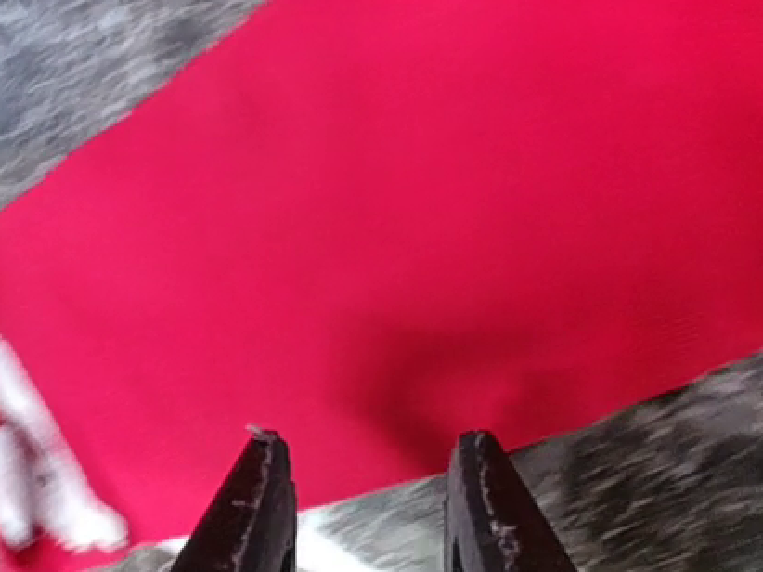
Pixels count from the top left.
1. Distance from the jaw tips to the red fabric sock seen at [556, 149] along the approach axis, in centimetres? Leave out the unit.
2.6
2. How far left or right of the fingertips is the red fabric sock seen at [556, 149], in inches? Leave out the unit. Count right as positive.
+1.0
